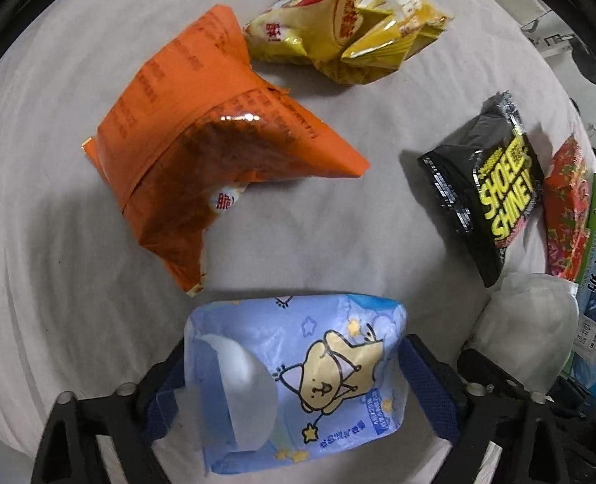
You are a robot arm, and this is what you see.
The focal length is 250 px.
How far is the blue cartoon-bear wipes pack at (319, 371) to the spot at pixel (237, 411)? (Unit: mm) Leave out the unit. Not visible? Then just say "not visible". 33
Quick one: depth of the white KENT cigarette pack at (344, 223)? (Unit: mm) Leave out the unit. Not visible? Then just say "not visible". not visible
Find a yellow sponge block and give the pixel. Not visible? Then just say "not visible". not visible
Can you measure the spot at pixel (296, 186) to the spot at pixel (265, 198)? (Unit: mm) Leave out the unit. 13
